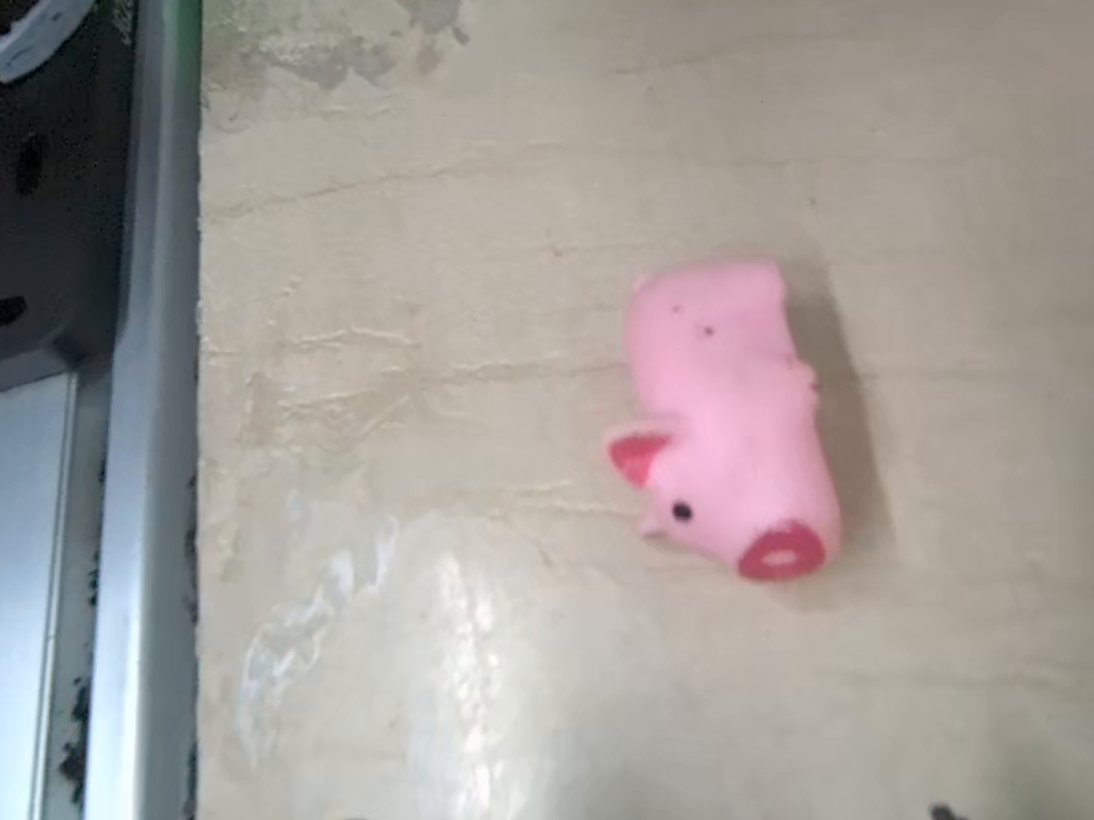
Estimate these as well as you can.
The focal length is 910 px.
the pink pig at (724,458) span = 4.1 cm
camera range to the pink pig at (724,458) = 11.8 cm
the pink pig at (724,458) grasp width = 2.8 cm
